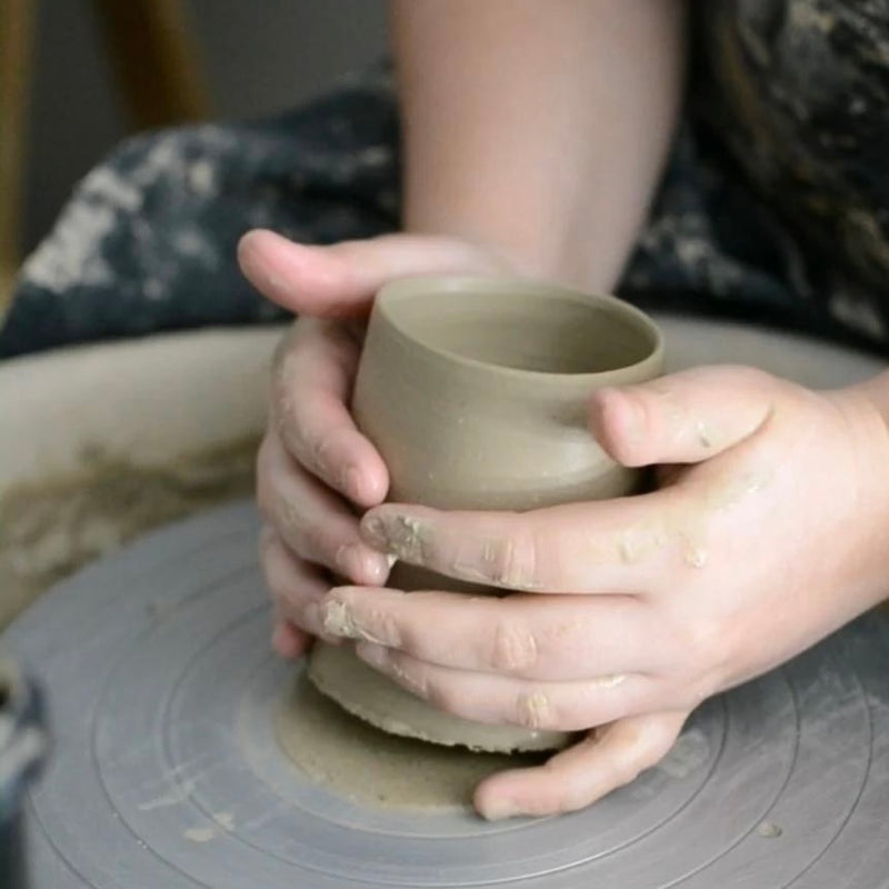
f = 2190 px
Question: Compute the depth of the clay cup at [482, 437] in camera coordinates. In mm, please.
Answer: About 522 mm

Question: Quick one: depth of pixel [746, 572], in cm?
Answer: About 52.3 cm

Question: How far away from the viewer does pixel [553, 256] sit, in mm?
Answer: About 693 mm

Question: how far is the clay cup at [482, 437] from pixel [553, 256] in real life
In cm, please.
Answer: About 18.2 cm

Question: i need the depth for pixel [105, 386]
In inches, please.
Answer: About 28.6 in

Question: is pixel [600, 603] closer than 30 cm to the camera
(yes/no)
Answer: No

